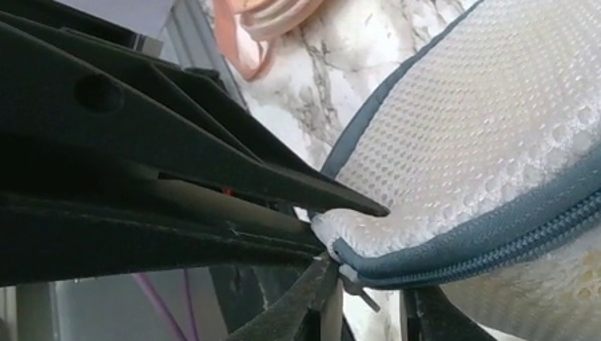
What's the z-distance of the spot at <95, 157> from the camera? Tell me briefly.

Close to 0.151 metres.

Is the spot at <0, 308> or the spot at <92, 80> the nearer one? Tell me briefly.

The closer one is the spot at <92, 80>.

Work out how far the spot at <92, 80> is from the spot at <0, 308>. Tell me briefly.

I'd say 2.449 metres.

Give the depth of the spot at <589, 232> relative to the camera. Tell me briefly.

It's roughly 0.105 metres from the lens.

How much distance separates the camera from the spot at <188, 304>? Tell me briefly.

Depth: 0.565 metres.

What's the depth to the spot at <406, 199>? Tell me briefly.

It's 0.141 metres away.

How far is the spot at <589, 232> located from the spot at <188, 304>? Tell me briefly.

I get 0.500 metres.

Depth reading at the spot at <574, 207>? Tell me briefly.

Estimated at 0.098 metres.

